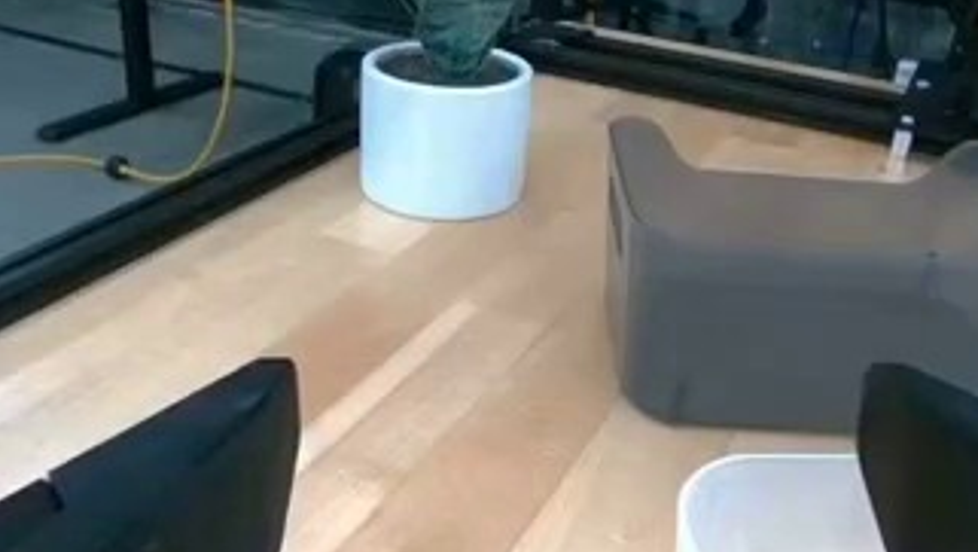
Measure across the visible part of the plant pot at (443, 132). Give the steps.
Actual size ≈ 9.5 cm
Opposite edges: (361, 127), (528, 139)
Size in pixels = √((528 − 361)² + (139 − 127)²) = 167 px
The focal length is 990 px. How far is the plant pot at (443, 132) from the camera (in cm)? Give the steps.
Distance from the camera = focal length × actual size / size in pixels = 990 × 9.5 / 167 = 56.3 cm
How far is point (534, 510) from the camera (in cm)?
33.7
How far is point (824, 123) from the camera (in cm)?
73.9
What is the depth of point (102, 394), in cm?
38.2
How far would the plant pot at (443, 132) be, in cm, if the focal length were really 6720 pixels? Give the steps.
Distance from the camera = focal length × actual size / size in pixels = 6720 × 9.5 / 167 = 382.3 cm
